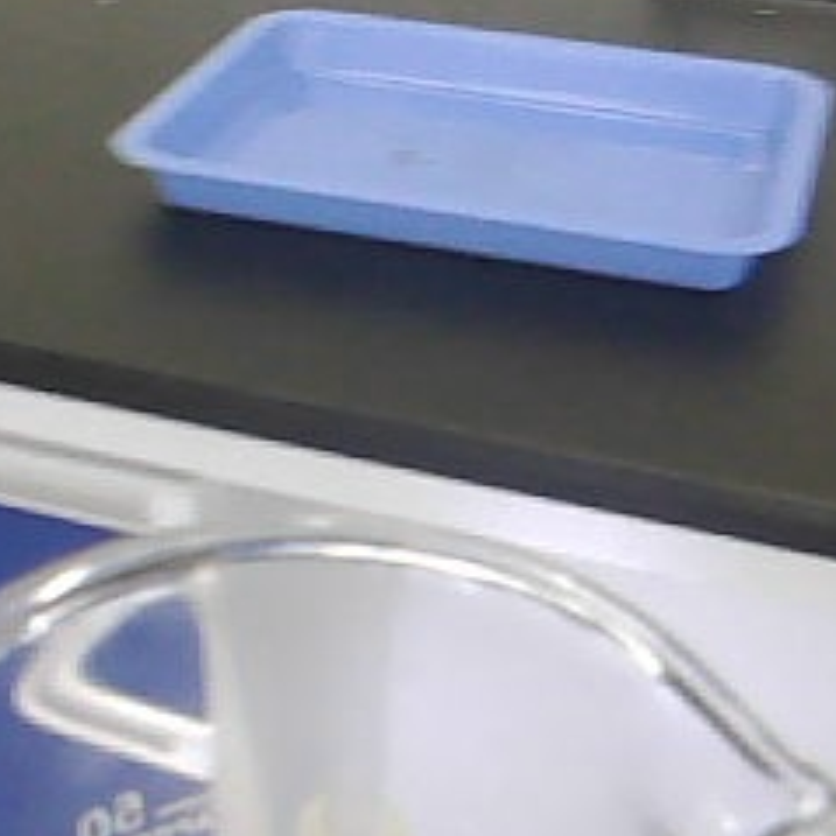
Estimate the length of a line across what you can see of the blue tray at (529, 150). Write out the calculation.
Real span ≈ 33.4 cm
Opposite edges: (150, 100), (816, 188)
Span in pixels = √((816 - 150)² + (188 - 100)²) = 672 px
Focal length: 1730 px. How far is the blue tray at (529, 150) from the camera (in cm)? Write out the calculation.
Distance from the camera = focal length × real span / span in pixels = 1730 × 33.4 / 672 = 86.0 cm
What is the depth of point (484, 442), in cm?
68.7
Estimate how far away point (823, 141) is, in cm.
95.0
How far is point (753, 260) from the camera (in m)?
0.776
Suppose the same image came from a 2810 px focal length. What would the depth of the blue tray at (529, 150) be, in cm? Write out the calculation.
Distance from the camera = focal length × real span / span in pixels = 2810 × 33.4 / 672 = 139.7 cm
